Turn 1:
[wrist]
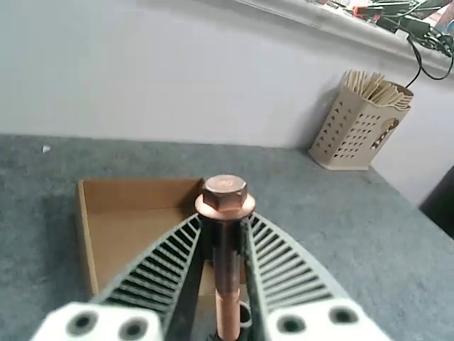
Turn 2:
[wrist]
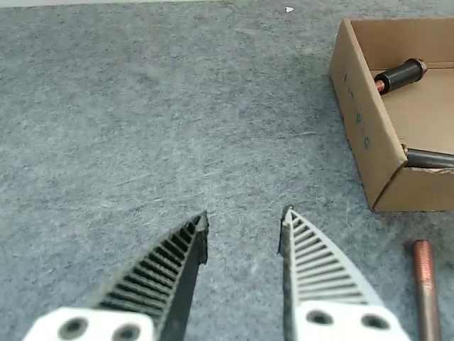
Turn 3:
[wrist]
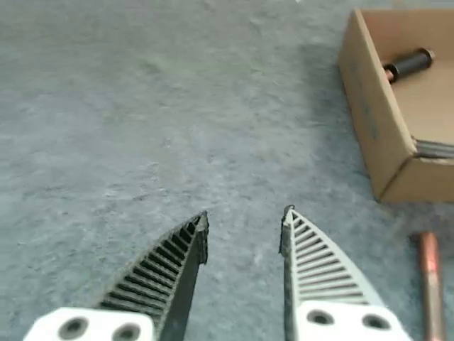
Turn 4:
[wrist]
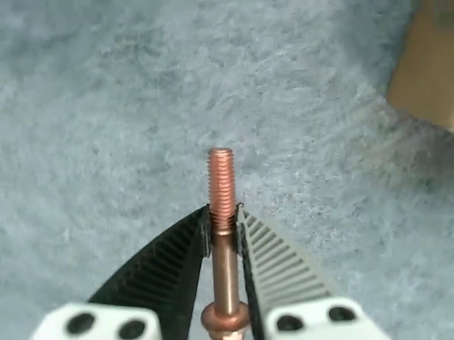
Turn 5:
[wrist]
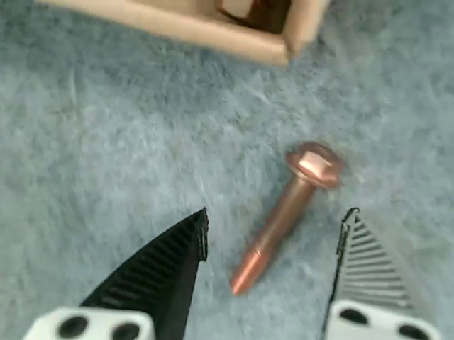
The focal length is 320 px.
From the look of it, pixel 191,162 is 13.2 cm from the camera.
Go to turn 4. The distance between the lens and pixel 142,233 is 18.9 cm.
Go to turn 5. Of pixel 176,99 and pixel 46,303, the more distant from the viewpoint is pixel 46,303.
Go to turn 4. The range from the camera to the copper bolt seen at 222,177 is 12.2 cm.
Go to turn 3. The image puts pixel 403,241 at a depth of 19.2 cm.
